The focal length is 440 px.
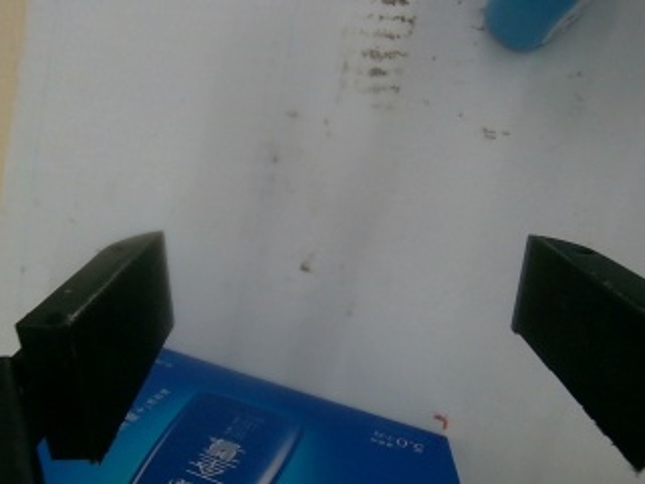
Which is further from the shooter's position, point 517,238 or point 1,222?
point 1,222

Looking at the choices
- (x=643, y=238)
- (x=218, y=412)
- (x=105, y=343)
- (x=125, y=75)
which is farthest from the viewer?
(x=125, y=75)

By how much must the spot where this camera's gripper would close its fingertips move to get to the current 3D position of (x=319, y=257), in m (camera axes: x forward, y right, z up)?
(0.180, -0.006, -0.003)

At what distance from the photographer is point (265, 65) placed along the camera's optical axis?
0.291 m

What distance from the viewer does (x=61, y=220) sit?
0.318 meters

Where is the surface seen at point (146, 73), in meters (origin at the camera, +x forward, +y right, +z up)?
(0.302, -0.125, 0.119)

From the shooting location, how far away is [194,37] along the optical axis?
296 millimetres

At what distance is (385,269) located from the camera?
289 mm

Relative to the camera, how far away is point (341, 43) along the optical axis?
0.930ft

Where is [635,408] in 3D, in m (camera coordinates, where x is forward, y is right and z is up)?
(0.072, 0.050, -0.026)

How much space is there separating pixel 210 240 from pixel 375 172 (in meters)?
0.122

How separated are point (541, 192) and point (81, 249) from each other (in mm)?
318

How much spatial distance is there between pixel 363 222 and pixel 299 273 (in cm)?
5.5

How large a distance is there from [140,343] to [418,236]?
22.3 centimetres

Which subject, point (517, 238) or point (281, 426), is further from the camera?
point (517, 238)

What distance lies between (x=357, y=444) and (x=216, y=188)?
18.6cm

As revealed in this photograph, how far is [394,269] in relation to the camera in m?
0.288

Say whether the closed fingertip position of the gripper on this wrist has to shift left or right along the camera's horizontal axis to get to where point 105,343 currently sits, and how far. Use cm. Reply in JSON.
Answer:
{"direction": "left", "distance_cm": 4.1}

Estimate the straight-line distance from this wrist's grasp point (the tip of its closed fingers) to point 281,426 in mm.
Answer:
168

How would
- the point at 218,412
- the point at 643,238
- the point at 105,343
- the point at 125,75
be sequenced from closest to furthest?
1. the point at 105,343
2. the point at 218,412
3. the point at 643,238
4. the point at 125,75

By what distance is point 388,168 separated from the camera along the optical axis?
285 millimetres

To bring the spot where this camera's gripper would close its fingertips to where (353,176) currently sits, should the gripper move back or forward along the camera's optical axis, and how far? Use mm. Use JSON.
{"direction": "forward", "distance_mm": 174}

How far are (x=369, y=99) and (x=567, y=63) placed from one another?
0.387ft

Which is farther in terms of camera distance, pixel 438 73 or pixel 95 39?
pixel 95 39

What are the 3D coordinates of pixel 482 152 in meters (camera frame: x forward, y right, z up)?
(0.277, 0.099, 0.056)

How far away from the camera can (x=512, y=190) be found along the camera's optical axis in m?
0.276

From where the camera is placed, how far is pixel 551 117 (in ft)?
0.889
